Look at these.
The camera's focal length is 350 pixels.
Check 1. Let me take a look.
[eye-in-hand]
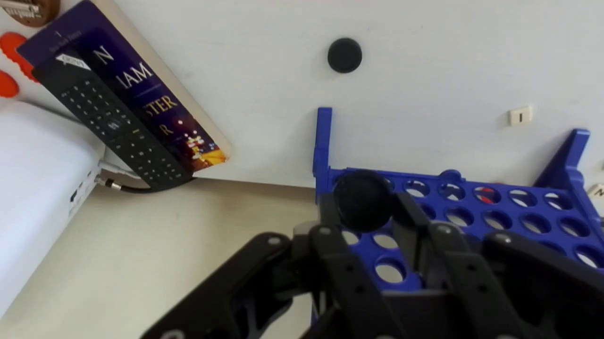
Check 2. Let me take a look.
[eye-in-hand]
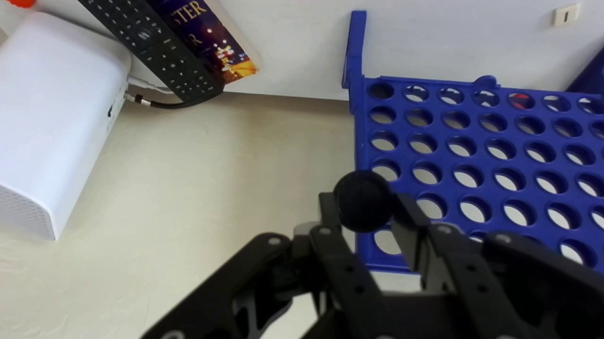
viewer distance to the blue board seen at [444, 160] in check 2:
29 centimetres.
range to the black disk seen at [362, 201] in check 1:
17 centimetres.
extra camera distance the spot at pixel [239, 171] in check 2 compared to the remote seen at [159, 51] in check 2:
9 centimetres.
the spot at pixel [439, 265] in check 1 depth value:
11 centimetres.
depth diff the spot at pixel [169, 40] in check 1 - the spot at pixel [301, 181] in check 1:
-12 centimetres.
